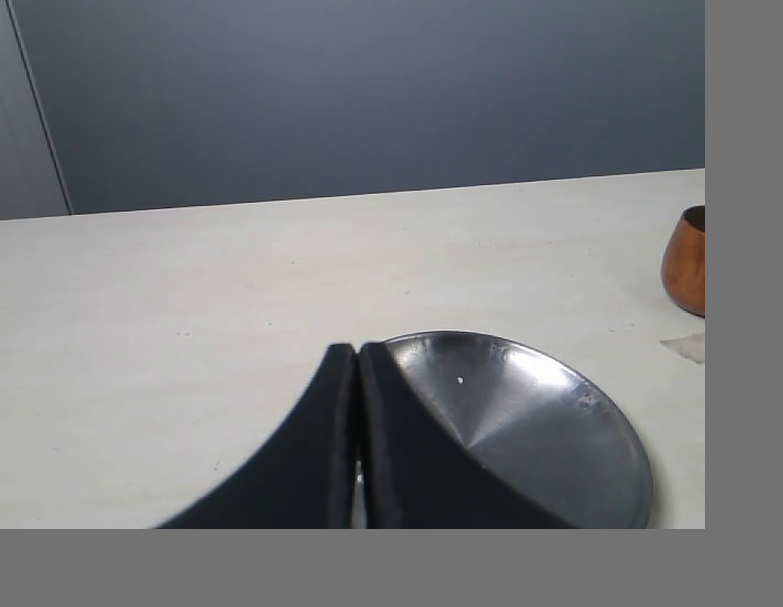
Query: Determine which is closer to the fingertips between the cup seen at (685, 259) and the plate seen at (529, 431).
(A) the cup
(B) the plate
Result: (B) the plate
